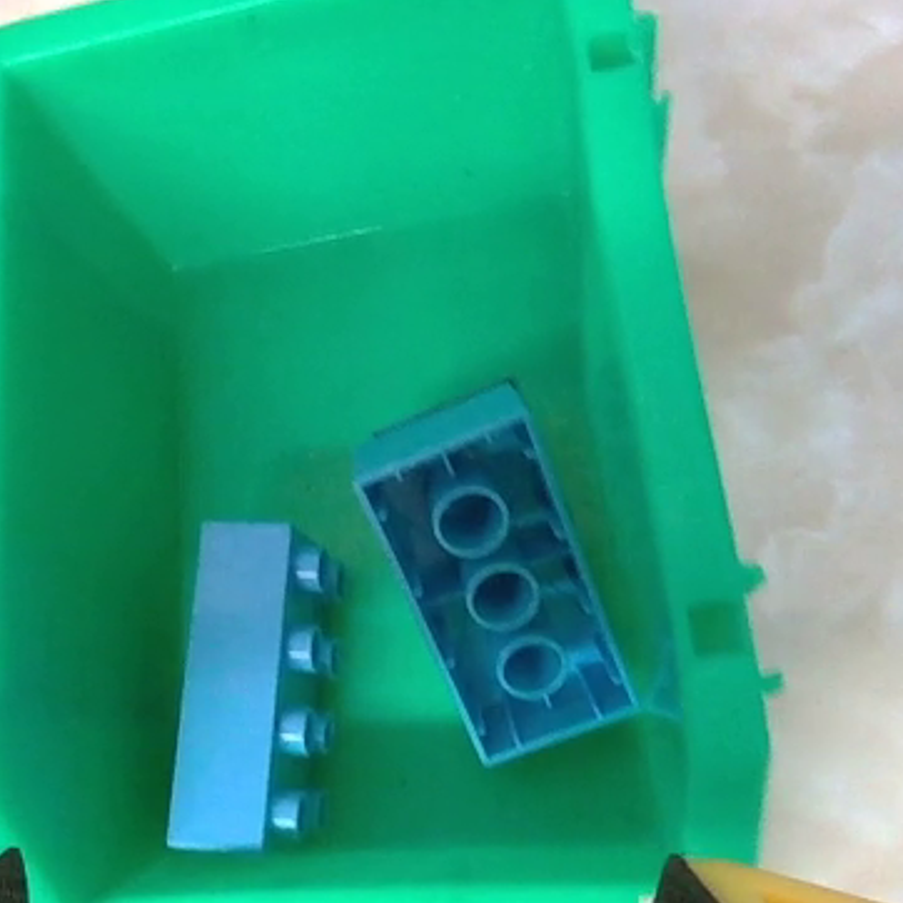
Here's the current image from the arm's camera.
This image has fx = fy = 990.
### Check whether the width of the blue brick at (x=455, y=485) is under 0.01 m.
A) No
B) Yes
A)

### What is the distance between the green plastic bin at (x=288, y=203) and the blue brick at (x=455, y=485), measured point to point?
A) 0.094 m
B) 0.056 m
A)

### Which is at a greater distance from the camera, the blue brick at (x=455, y=485) or the green plastic bin?
A) the green plastic bin
B) the blue brick
A)

